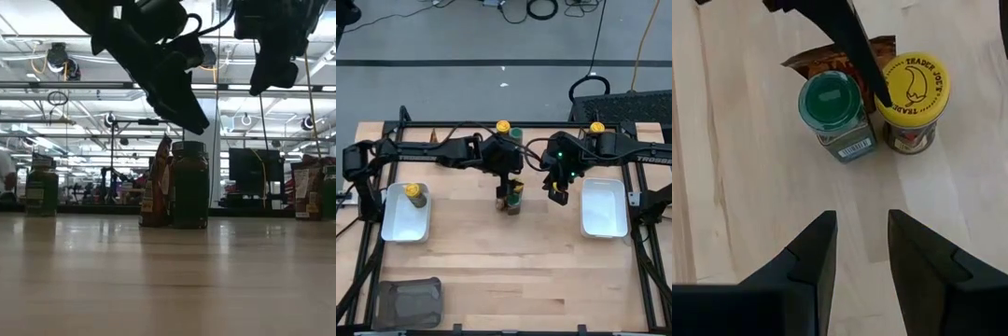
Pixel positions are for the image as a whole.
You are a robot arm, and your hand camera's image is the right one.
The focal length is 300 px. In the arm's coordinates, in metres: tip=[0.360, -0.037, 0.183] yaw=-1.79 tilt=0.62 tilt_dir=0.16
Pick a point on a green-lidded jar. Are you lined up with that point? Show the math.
Green-lidded jar: pixel (833, 105)
Where the gripper would land if it went straight down: (894, 228)
Offset right in the image ≈ -0.030 m
Offset up in the image ≈ 0.080 m
Image right, in the arm's axes = (cos(yaw), sin(yaw)) = (cos(-1.79), sin(-1.79)) = (-0.217, -0.976)
Image up, in the arm's axes = (-sin(yaw), cos(yaw)) = (0.976, -0.217)
Move = offset right × image right + offset up × image up = -0.030 × (-0.217, -0.976) + 0.080 × (0.976, -0.217) = (0.085, 0.012) m
Goal = tip + move = (0.360, -0.037) + (0.085, 0.012) = (0.445, -0.025) m
Distance to move = √(0.085² + 0.012²) = 0.086 m
Lined up (within 0.02 m)? 0.086 ≥ 0.02, so no
